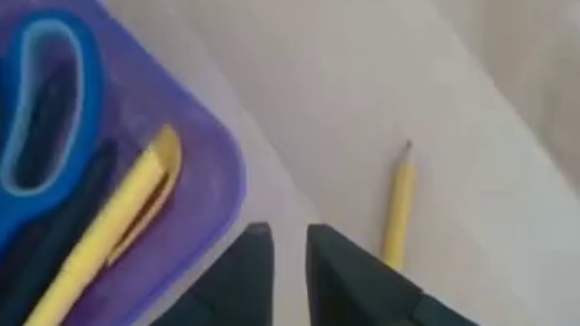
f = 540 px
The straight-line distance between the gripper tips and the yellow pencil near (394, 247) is 10.2 cm.
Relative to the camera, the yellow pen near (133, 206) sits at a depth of 18.2 cm.
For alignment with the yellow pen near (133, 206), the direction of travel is left.
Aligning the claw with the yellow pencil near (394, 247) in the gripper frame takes 4.6 cm to the right and 4.0 cm down.
